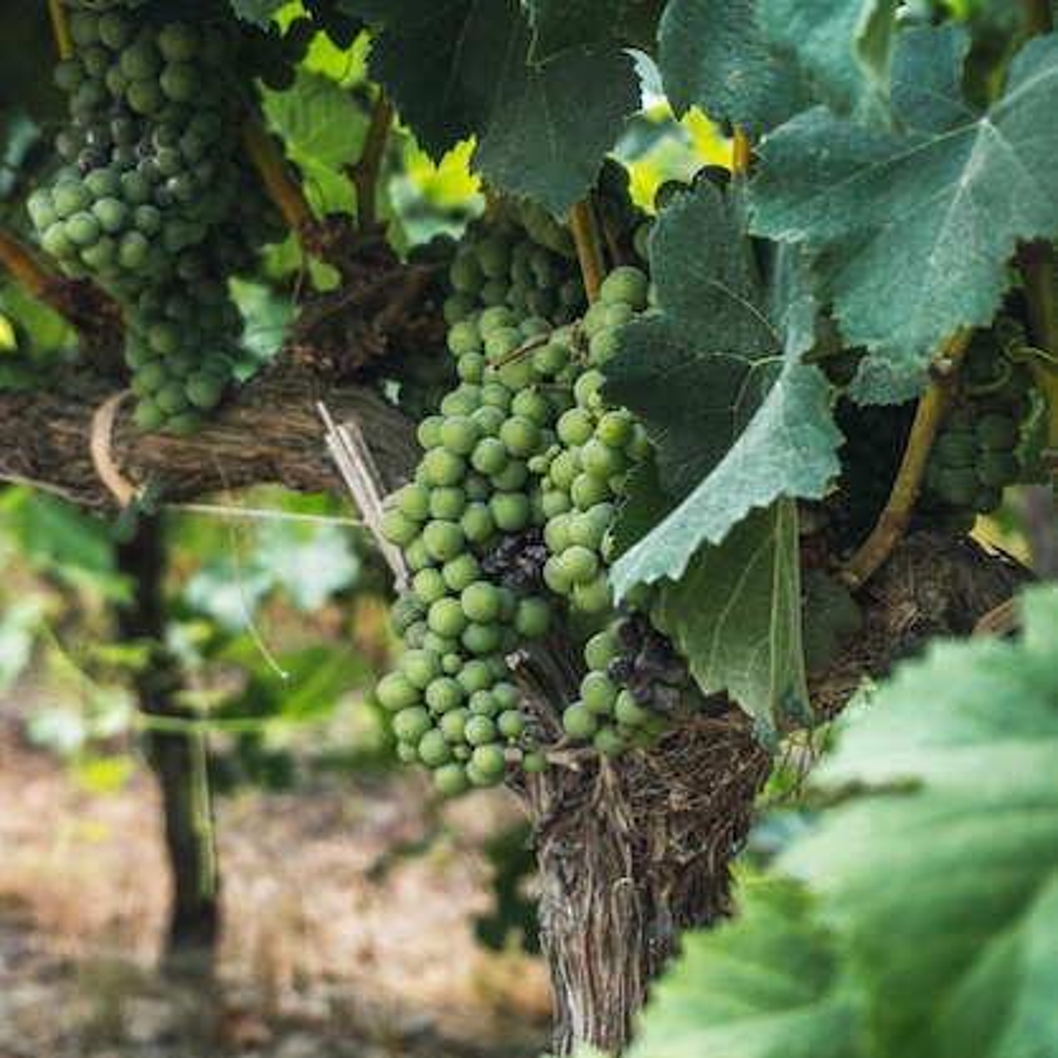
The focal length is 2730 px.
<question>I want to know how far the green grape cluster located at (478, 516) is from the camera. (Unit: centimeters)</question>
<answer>It's roughly 85.7 cm from the lens.</answer>
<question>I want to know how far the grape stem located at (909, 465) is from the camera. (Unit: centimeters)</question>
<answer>It's roughly 80.9 cm from the lens.</answer>
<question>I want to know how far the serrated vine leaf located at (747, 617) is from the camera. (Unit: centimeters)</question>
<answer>It's roughly 79.2 cm from the lens.</answer>
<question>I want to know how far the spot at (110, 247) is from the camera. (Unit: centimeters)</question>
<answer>It's roughly 93.8 cm from the lens.</answer>
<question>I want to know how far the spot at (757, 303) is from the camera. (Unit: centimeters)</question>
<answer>It's roughly 79.0 cm from the lens.</answer>
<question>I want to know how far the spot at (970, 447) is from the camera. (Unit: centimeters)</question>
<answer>It's roughly 82.1 cm from the lens.</answer>
